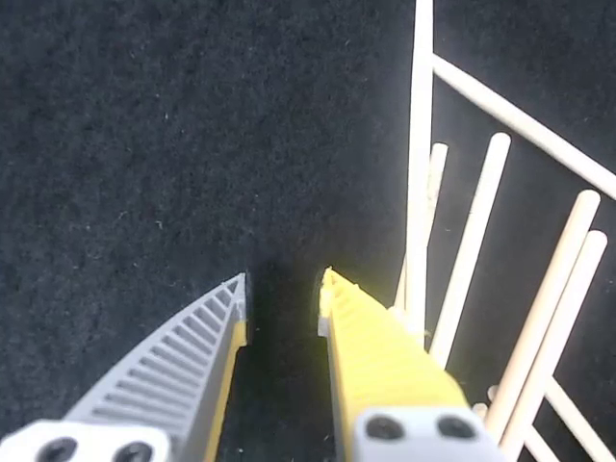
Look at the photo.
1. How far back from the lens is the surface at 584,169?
13.3cm
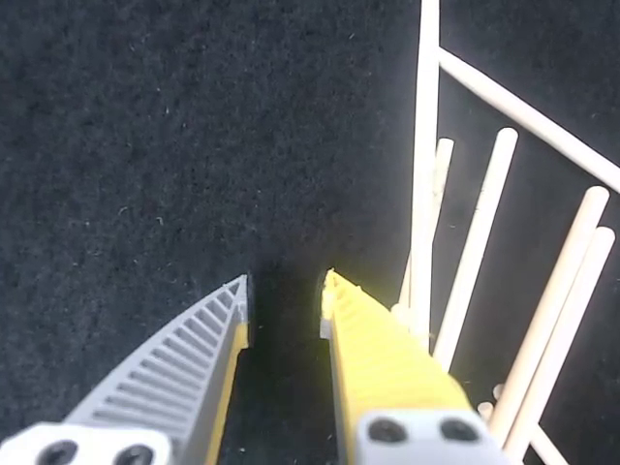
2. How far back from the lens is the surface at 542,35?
13.6cm
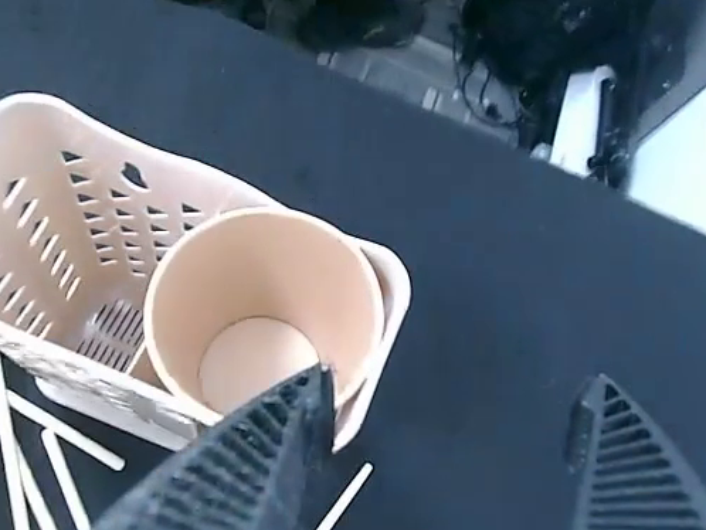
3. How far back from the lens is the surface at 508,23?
93.2cm
